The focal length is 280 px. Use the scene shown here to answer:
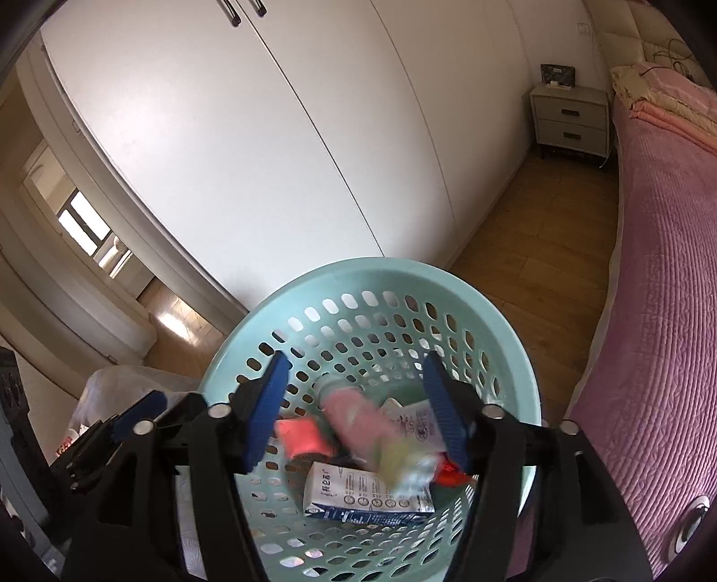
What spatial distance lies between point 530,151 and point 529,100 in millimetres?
344

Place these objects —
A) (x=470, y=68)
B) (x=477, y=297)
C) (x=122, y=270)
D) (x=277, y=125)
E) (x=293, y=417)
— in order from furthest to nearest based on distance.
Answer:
(x=122, y=270) > (x=470, y=68) > (x=277, y=125) > (x=293, y=417) > (x=477, y=297)

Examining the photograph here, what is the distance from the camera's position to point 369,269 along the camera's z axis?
230mm

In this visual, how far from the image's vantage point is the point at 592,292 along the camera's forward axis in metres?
0.725

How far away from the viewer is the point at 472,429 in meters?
0.070

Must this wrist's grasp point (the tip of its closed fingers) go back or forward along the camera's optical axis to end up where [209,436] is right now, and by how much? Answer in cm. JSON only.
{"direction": "back", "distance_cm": 6.9}

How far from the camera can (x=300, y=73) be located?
0.428 m

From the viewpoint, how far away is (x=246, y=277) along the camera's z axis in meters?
0.514

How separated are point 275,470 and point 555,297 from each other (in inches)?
38.39

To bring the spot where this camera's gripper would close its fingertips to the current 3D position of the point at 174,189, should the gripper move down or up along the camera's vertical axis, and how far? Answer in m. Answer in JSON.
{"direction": "up", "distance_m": 0.204}

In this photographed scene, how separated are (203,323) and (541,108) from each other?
8.453 ft

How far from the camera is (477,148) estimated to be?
0.927 meters

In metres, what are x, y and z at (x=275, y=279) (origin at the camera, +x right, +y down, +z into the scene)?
(-0.171, -0.025, 0.562)

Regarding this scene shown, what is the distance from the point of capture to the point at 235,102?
37.5cm

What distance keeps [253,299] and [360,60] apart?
61.5 cm

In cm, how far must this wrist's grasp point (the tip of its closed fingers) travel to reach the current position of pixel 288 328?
15.2

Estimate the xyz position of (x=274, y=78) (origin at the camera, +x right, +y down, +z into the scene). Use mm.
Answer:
(-158, -411, 400)

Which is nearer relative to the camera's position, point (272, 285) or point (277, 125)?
point (277, 125)

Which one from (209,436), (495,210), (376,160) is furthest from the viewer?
(495,210)

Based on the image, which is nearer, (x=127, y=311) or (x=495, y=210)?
(x=495, y=210)

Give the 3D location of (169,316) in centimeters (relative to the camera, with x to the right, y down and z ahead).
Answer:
(-172.8, 23.3, 211.8)

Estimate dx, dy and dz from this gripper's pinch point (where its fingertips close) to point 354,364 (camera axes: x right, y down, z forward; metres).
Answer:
(-0.004, 0.048, 0.182)

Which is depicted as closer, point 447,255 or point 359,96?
point 359,96

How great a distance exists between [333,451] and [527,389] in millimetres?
241

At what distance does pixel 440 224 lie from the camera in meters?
0.919

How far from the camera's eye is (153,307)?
2.426m

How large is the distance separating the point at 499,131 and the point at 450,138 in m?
0.460
